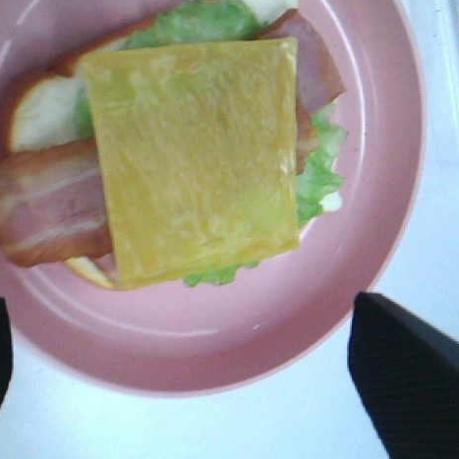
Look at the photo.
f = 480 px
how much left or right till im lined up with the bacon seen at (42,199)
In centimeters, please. left 4.8 centimeters
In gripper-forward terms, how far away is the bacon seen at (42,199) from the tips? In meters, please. 0.063 meters
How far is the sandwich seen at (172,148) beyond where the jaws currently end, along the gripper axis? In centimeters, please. 6.3 centimeters
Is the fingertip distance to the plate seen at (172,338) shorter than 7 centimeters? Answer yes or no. no
